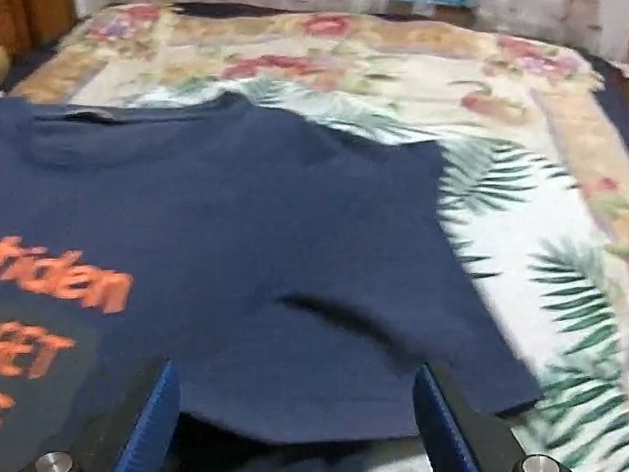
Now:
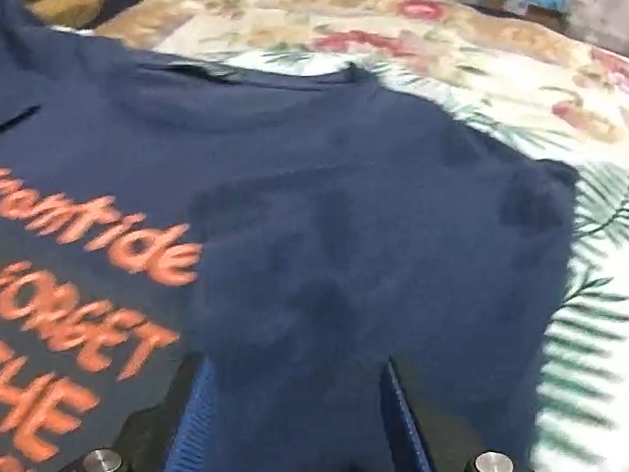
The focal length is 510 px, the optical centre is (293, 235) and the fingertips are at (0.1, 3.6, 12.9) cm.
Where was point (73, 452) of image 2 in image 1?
[18, 454]
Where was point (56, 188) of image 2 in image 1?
out of view
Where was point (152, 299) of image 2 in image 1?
[53, 314]
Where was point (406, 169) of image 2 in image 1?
[270, 177]
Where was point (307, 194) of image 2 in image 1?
[186, 211]
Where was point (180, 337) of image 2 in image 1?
[77, 343]
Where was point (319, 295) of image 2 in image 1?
[211, 299]
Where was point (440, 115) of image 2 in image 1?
[297, 123]
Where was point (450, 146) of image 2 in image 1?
[308, 150]
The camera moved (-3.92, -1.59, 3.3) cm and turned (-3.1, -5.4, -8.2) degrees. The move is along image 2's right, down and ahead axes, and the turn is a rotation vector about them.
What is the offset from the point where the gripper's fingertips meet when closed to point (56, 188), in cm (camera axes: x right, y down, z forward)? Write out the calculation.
Same point in image 1: out of view, so can't triangulate
Estimated depth ≈ 25.4 cm
Right of the camera ≈ -12.9 cm
Down from the camera ≈ -2.6 cm
Offset = (right, down, depth) - fingertips = (-12.9, -2.6, 25.4) - (0.1, 3.6, 12.9) = (-13.0, -6.2, 12.5) cm
Between the fingers? no
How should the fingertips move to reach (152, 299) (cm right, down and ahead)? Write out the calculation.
Same point in image 1: (53, 314)
Lens distortion: too large to triangulate
Estimated depth ≈ 20.3 cm
Right of the camera ≈ -5.8 cm
Down from the camera ≈ 2.6 cm
Offset = (right, down, depth) - fingertips = (-5.8, 2.6, 20.3) - (0.1, 3.6, 12.9) = (-5.9, -1.0, 7.4) cm
Between the fingers? no
